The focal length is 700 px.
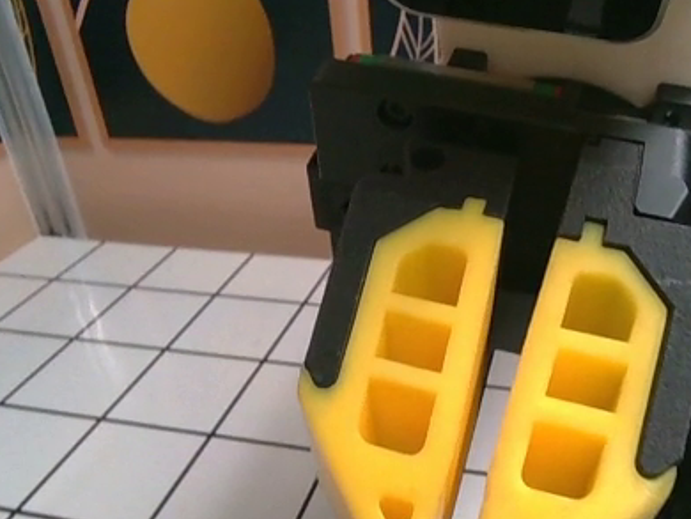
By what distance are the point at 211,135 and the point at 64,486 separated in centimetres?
46.1

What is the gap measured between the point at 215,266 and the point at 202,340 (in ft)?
0.493

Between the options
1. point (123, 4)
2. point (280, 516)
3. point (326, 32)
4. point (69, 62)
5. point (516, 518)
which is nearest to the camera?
point (516, 518)

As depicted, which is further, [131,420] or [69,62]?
[69,62]

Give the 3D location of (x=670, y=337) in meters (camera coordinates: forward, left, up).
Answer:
(0.100, -0.049, -0.012)

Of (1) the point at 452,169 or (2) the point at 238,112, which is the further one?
(2) the point at 238,112

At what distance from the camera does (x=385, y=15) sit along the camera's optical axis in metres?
0.728

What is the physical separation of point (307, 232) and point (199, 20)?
0.264m

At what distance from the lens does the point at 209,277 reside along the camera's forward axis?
0.792 metres

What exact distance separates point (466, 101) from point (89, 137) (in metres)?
0.873

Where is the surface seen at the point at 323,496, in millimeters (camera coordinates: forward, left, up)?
(486, 15, -167)

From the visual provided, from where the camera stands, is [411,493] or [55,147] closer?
[411,493]

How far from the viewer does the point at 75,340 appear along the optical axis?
703 mm

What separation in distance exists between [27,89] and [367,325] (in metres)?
0.903

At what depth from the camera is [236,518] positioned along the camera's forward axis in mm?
478

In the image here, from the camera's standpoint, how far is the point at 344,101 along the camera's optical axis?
0.133 m

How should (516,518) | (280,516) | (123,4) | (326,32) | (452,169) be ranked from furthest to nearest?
(123,4), (326,32), (280,516), (452,169), (516,518)

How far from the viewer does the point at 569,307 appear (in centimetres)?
11.0

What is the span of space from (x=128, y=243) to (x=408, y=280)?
81.7cm

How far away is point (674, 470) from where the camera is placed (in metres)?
0.095

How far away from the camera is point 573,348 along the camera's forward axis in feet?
0.336

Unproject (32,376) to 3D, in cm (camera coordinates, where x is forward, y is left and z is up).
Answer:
(65.5, 27.8, -10.6)

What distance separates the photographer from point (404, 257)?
114mm
